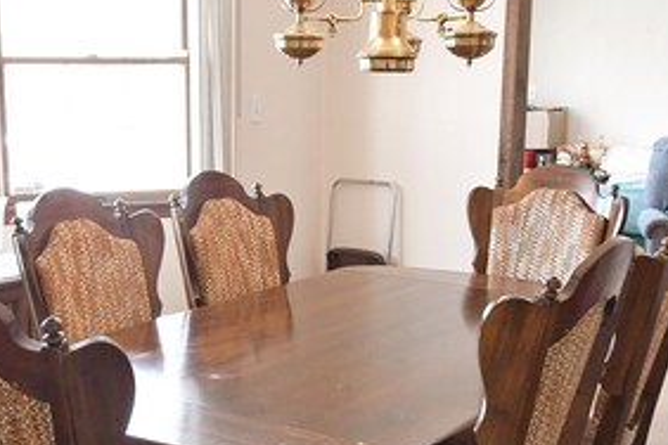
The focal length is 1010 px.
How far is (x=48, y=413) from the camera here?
144 centimetres

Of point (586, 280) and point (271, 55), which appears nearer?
point (586, 280)

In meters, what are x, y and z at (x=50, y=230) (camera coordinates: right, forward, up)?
(-0.75, 2.64, -0.02)

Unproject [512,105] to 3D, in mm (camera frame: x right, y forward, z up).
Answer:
(808, 4690, 525)

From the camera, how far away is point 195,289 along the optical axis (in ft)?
10.0

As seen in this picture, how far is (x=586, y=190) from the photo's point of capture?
3524mm

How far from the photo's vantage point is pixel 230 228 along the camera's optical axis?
320cm

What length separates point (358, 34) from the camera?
5.15 m

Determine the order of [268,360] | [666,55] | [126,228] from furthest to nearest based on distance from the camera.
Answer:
[666,55], [126,228], [268,360]

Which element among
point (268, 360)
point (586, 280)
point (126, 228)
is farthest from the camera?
point (126, 228)

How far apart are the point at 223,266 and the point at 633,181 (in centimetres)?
523

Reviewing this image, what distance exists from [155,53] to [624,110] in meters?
4.62

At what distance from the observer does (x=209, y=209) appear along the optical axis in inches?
124

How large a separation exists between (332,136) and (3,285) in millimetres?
2338

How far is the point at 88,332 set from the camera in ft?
8.72

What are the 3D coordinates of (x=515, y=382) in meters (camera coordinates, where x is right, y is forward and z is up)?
(0.31, 1.74, -0.28)

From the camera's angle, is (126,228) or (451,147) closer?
(126,228)

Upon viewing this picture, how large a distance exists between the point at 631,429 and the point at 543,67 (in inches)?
243

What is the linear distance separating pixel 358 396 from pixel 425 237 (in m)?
3.04

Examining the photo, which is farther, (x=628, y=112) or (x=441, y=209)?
(x=628, y=112)

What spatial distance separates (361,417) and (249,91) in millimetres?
3101

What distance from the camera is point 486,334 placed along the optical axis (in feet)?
5.58

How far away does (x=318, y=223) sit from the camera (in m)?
5.32
